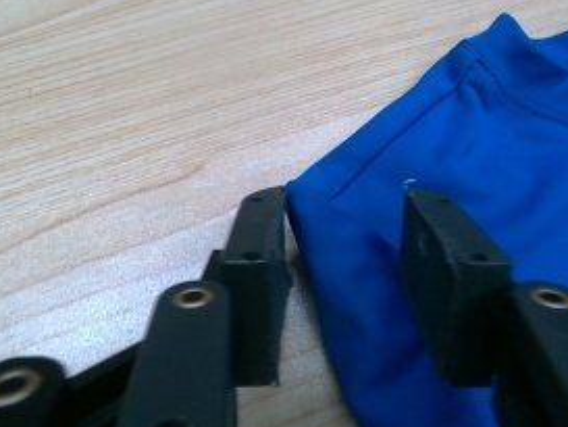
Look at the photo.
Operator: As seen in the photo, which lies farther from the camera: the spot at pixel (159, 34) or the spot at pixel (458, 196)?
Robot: spot at pixel (159, 34)
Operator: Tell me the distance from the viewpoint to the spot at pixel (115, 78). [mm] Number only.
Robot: 144
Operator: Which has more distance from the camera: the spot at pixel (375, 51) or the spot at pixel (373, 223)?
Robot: spot at pixel (375, 51)
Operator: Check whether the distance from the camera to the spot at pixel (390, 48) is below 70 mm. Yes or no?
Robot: No
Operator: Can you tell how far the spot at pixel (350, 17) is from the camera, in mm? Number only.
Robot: 162
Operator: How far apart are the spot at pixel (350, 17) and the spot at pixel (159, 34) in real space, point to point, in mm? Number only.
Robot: 68
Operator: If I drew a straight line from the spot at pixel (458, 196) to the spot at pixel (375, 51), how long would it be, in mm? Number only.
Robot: 70
